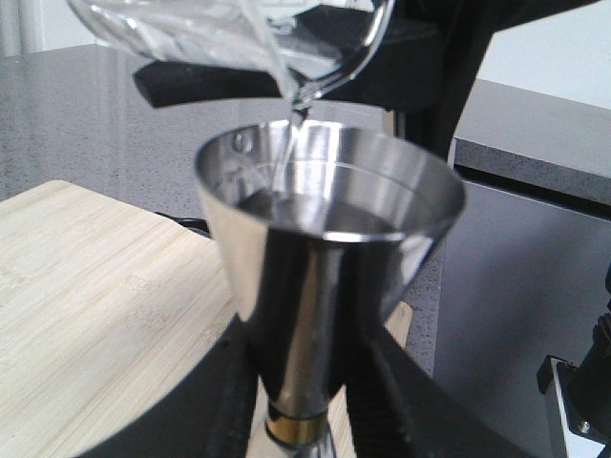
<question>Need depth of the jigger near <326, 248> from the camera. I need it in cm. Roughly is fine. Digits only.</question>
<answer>6</answer>
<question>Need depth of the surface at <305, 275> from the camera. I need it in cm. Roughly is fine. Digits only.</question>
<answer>6</answer>
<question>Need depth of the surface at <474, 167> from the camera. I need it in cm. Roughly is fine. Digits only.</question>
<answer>69</answer>
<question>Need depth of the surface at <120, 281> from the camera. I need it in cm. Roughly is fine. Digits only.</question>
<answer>27</answer>
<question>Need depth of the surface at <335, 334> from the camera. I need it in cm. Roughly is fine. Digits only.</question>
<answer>8</answer>
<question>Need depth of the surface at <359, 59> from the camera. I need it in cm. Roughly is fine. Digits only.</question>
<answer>11</answer>
